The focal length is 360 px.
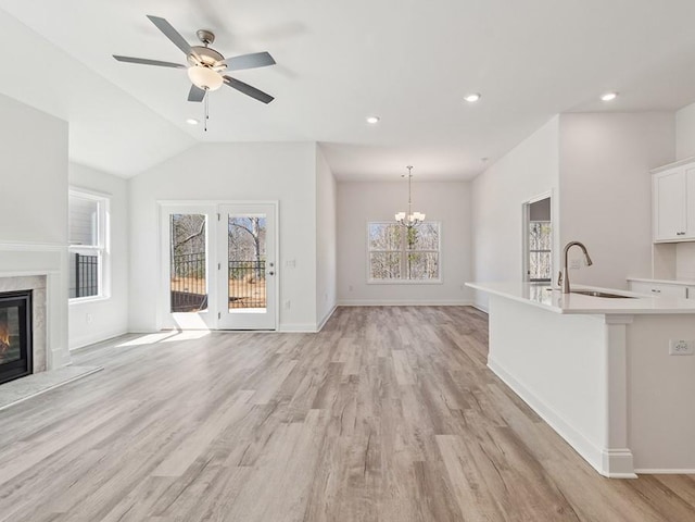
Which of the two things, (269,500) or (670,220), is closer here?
(269,500)

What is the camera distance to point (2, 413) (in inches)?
109

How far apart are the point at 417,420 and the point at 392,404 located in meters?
0.33

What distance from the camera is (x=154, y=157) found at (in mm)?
5516

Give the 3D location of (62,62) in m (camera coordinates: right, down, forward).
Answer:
(-2.61, -1.81, 3.29)

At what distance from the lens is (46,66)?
10.6ft

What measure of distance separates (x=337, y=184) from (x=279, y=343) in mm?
5020

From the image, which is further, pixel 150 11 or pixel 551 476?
pixel 150 11

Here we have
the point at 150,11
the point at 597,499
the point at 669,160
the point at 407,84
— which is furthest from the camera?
the point at 669,160

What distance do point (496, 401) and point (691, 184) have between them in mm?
3407

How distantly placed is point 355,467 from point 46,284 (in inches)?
151

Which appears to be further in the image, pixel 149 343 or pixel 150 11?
pixel 149 343

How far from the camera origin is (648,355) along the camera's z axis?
1962 millimetres

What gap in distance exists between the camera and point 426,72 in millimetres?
3529

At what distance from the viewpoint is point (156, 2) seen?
101 inches

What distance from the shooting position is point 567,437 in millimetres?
2295

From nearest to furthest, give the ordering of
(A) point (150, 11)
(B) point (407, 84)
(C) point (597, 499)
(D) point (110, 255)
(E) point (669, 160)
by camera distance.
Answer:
(C) point (597, 499), (A) point (150, 11), (B) point (407, 84), (E) point (669, 160), (D) point (110, 255)

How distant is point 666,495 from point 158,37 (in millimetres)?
4504

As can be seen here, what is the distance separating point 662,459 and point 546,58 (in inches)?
126

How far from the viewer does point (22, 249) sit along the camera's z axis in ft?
11.5

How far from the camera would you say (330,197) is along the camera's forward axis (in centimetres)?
757

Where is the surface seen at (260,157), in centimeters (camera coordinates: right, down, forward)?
(-139, -165, 571)

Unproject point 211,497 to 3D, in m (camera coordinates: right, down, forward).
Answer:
(-0.67, 1.16, 1.77)
